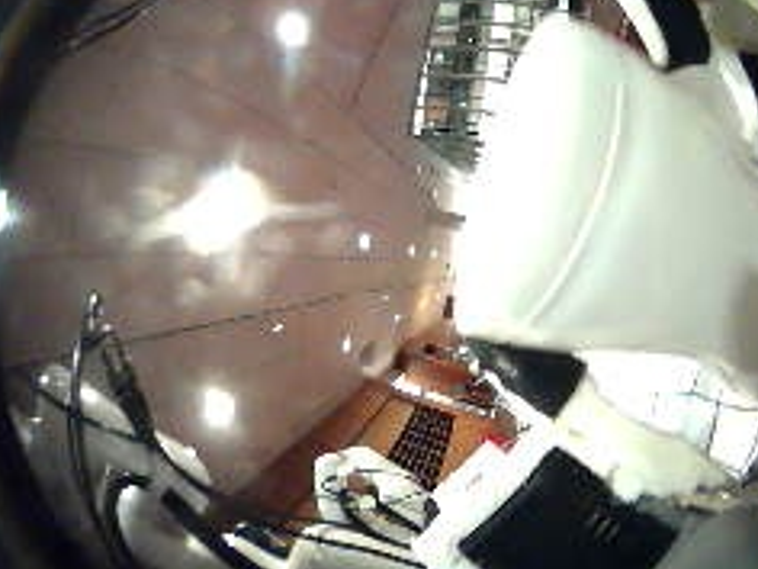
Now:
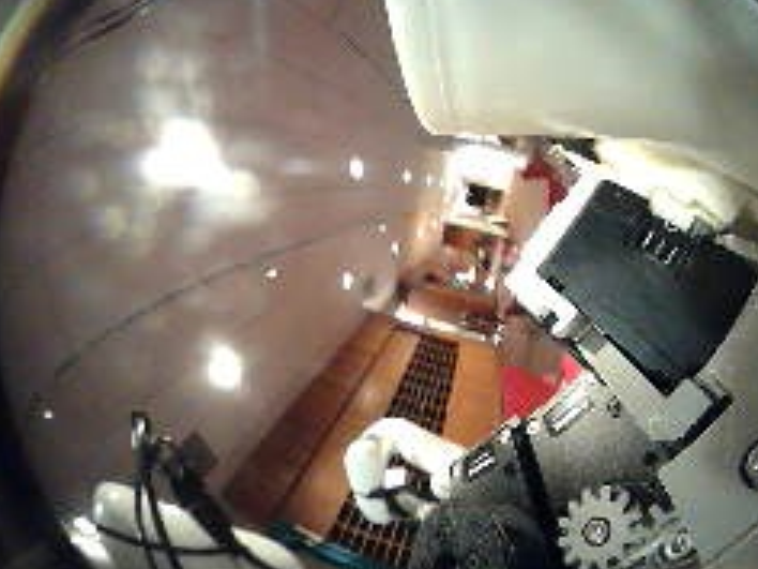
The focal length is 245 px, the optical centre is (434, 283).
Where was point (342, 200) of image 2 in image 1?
[348, 270]
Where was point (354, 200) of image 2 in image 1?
[360, 271]
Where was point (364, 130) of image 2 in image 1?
[373, 208]
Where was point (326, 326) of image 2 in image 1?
[322, 386]
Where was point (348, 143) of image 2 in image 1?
[358, 218]
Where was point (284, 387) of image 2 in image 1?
[274, 439]
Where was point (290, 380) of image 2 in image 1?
[281, 434]
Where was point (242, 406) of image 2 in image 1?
[235, 449]
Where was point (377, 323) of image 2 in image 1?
[374, 389]
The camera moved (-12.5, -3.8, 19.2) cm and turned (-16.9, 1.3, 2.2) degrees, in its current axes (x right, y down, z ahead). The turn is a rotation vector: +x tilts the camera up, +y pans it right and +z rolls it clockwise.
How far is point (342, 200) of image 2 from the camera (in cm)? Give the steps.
In image 1: (348, 270)
Lens distortion: small
Corrected for the turn = (348, 270) rotated by (16.9, -1.3, -2.2) degrees = (334, 197)
Disparity in x = 334 − 342 = -8 px, too small to triangulate
Estimated depth ≈ 305.4 cm
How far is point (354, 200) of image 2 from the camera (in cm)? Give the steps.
In image 1: (360, 271)
Lens distortion: small
Corrected for the turn = (360, 271) rotated by (16.9, -1.3, -2.2) degrees = (347, 198)
Disparity in x = 347 − 354 = -7 px, too small to triangulate
Estimated depth ≈ 331.4 cm
